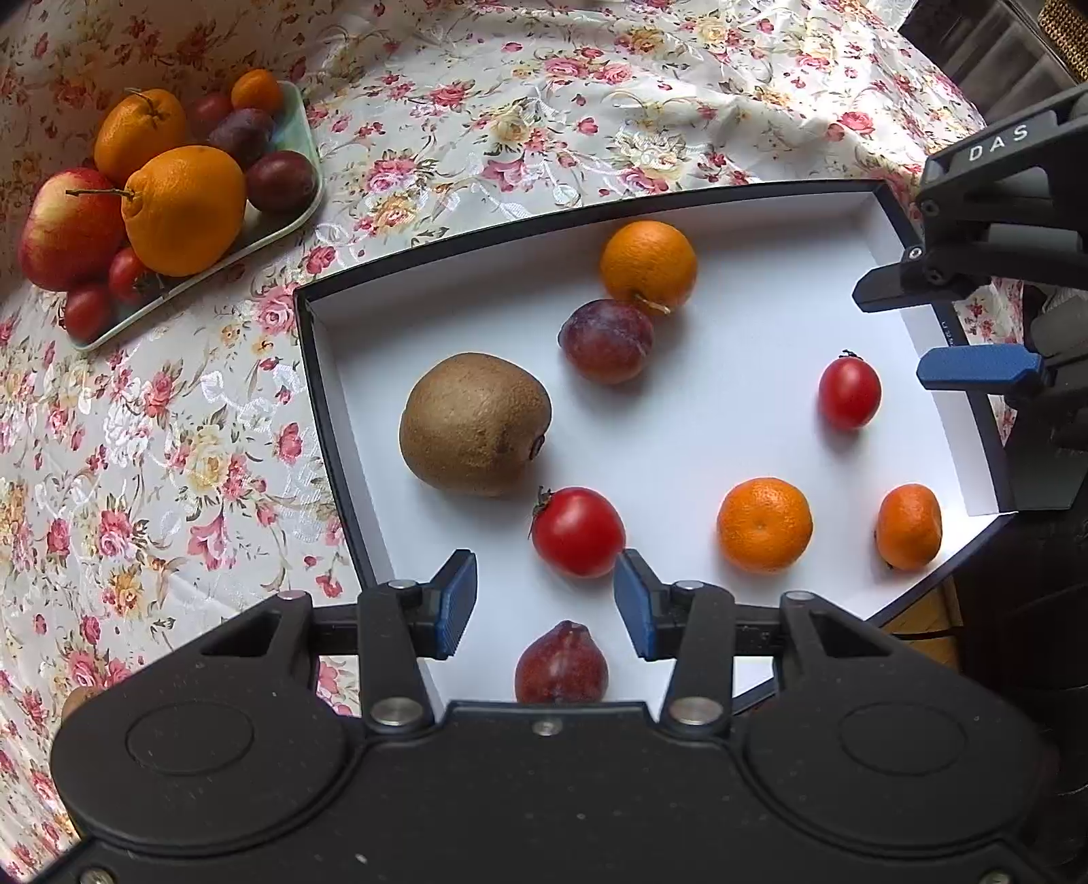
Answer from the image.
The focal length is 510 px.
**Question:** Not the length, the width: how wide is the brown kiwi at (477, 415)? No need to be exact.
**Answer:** 2 in.

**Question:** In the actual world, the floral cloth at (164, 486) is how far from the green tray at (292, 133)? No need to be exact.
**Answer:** 8 in.

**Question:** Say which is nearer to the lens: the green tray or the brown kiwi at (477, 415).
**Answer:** The brown kiwi.

